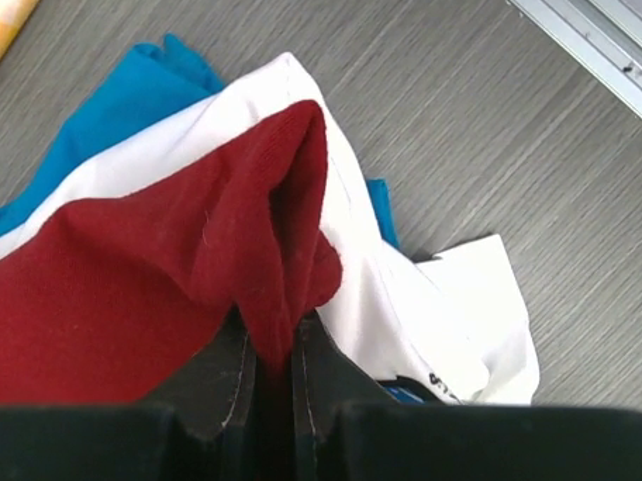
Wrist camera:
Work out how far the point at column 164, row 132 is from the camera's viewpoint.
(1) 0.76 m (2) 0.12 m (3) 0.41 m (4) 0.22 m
(4) 0.22 m
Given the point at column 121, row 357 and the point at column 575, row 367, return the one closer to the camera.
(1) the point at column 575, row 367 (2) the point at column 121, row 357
(2) the point at column 121, row 357
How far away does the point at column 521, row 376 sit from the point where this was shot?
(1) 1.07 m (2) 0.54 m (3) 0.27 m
(3) 0.27 m
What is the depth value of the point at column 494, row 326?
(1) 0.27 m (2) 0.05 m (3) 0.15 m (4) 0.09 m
(1) 0.27 m
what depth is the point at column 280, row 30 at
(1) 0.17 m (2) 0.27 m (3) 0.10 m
(2) 0.27 m
